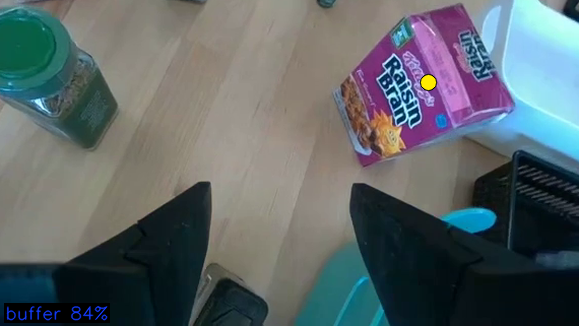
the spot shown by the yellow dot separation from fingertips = 13 cm
